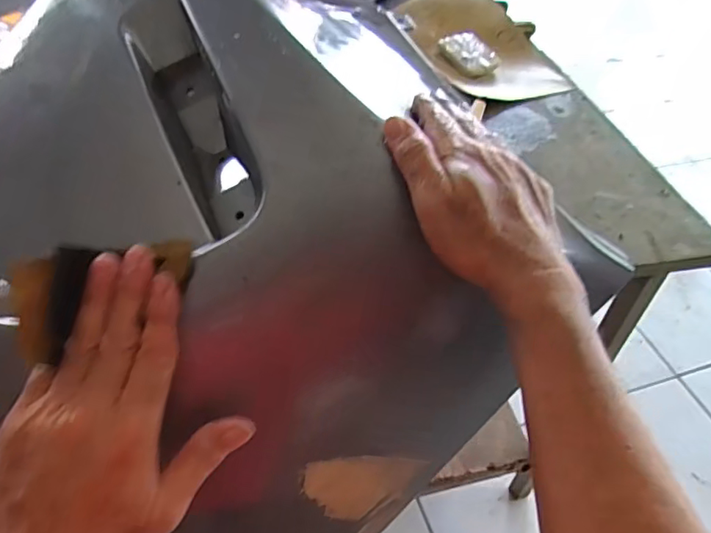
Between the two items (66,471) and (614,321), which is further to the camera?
(614,321)

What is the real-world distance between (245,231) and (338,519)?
0.233 metres

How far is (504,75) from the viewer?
25.61 inches

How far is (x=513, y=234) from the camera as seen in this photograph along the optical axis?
31.8cm

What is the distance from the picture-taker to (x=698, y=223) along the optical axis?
1.610 ft

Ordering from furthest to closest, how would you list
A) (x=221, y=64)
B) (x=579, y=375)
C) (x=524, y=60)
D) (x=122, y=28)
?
(x=524, y=60), (x=122, y=28), (x=221, y=64), (x=579, y=375)

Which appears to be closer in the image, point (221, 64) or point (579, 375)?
point (579, 375)

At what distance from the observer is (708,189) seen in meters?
1.581

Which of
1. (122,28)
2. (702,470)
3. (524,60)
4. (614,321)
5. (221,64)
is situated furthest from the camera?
(702,470)

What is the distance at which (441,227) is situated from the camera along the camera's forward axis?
324mm

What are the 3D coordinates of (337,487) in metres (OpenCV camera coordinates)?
(-0.013, 0.162, 0.411)

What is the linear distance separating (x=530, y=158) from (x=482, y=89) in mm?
135

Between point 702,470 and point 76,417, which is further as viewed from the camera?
point 702,470

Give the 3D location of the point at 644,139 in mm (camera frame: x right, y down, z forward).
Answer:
(940, -412, 1818)

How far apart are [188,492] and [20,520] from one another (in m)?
0.084

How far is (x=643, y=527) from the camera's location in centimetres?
25.3

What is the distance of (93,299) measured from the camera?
0.330 meters

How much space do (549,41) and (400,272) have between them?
2.288 m

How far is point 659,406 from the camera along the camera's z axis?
3.513 feet

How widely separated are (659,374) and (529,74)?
758 millimetres

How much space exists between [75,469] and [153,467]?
0.039 metres

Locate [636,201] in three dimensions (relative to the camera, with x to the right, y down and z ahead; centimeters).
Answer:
(25.8, -6.0, 51.2)

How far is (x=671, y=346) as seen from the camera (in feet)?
3.944
